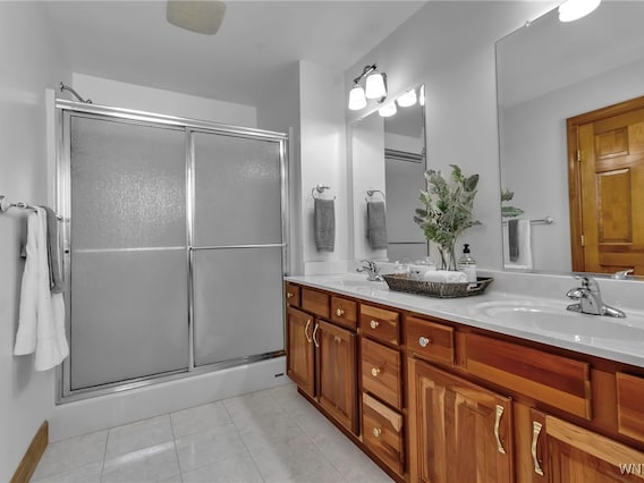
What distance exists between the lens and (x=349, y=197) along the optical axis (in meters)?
2.77

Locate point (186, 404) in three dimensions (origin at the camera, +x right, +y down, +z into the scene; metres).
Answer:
(-0.93, 1.12, 2.28)

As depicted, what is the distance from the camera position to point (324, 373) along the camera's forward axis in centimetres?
195

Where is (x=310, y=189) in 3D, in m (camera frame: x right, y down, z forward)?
(-0.10, -0.42, 2.68)

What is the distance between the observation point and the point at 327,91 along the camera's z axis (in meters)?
2.78

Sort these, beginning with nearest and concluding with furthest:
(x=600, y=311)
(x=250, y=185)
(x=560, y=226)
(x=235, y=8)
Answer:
(x=600, y=311) → (x=560, y=226) → (x=235, y=8) → (x=250, y=185)

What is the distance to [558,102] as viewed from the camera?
1.39 metres

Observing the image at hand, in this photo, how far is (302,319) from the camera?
2.20 meters

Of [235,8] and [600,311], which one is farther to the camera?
[235,8]

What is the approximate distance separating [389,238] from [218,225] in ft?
4.10

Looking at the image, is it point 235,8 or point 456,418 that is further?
point 235,8

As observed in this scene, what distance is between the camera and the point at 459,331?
1.14 meters

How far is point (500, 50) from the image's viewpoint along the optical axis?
1619 millimetres

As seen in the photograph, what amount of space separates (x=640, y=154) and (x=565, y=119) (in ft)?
1.03

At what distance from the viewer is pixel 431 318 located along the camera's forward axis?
1248 mm

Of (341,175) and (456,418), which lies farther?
(341,175)

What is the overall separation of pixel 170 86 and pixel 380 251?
243cm

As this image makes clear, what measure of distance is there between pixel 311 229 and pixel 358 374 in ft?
4.29

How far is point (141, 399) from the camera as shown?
7.04 feet

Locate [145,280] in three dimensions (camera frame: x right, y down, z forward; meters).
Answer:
(-1.17, 0.26, 2.21)

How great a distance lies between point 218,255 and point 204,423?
1099 millimetres

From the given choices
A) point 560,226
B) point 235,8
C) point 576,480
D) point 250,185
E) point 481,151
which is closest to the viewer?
point 576,480

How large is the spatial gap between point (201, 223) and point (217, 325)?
75 centimetres
